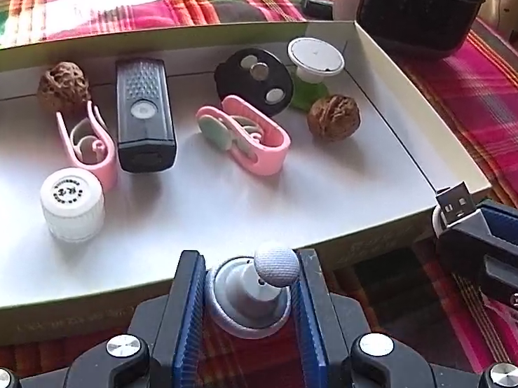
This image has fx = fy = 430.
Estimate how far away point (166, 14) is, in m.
0.311
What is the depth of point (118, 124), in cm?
19.7
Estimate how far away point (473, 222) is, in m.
0.135
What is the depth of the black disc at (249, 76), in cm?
25.3
